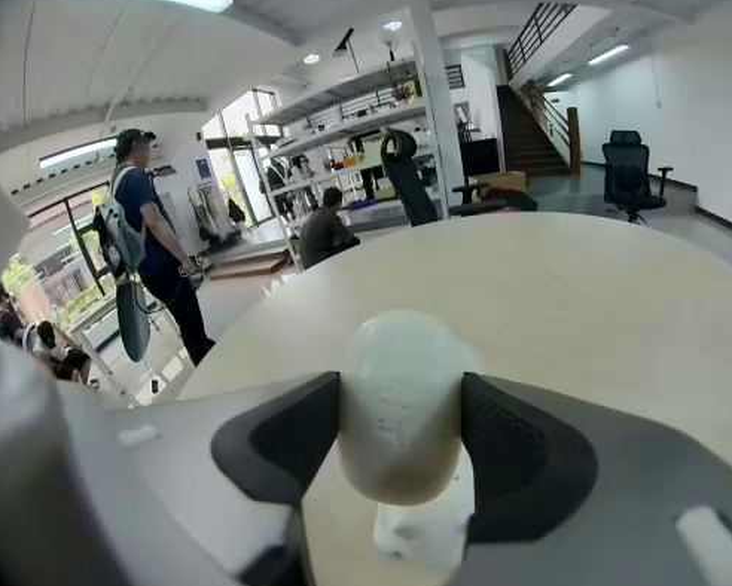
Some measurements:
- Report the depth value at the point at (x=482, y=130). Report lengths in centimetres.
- It's 365.1 centimetres away.
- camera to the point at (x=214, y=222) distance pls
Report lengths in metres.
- It's about 5.003 metres away.
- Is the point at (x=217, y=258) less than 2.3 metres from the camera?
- Nope.
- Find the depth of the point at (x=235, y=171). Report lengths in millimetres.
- 5831 millimetres.
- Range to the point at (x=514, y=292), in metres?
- 0.317 metres from the camera.
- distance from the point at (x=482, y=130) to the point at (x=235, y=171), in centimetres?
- My estimate is 670.0 centimetres.
